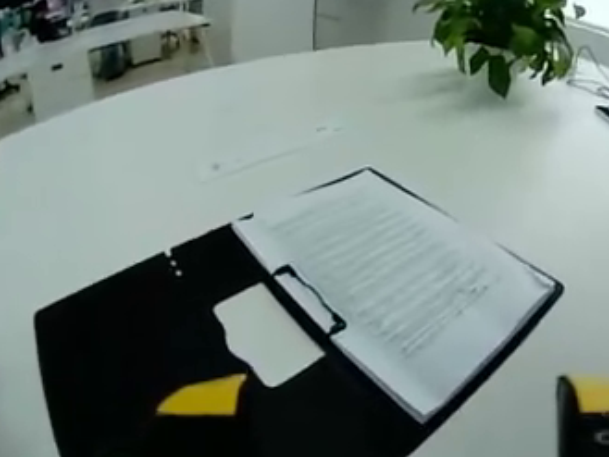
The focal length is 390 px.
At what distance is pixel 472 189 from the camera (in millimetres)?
502

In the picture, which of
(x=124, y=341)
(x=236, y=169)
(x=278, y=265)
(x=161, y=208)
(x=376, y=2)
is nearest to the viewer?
(x=124, y=341)

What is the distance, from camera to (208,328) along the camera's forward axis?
0.346 meters

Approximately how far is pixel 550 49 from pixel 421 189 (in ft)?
2.034

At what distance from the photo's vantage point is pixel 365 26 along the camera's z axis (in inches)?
123.31

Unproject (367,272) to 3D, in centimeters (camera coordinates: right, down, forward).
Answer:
(6.1, 4.4, 37.9)

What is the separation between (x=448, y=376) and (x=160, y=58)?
5198mm

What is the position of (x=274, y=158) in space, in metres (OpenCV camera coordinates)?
(-0.048, -0.107, 0.598)

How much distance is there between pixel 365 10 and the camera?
3.046m

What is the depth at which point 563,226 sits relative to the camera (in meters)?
0.424

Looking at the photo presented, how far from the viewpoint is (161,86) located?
0.964 meters

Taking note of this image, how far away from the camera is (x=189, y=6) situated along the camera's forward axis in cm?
468.5

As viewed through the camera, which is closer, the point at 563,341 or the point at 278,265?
the point at 563,341

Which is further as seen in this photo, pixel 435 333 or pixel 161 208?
pixel 161 208

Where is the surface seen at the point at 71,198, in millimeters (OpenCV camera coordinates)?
(-377, -38, 539)

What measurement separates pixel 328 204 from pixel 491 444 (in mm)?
323

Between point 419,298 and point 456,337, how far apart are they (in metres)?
0.054

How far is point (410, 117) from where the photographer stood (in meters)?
0.720

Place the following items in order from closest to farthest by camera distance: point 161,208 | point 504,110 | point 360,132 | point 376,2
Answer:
point 161,208, point 360,132, point 504,110, point 376,2

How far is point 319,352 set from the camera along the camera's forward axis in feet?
1.045

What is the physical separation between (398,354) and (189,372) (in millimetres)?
177

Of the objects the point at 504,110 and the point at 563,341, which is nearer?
the point at 563,341

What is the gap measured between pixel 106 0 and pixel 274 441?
15.492ft
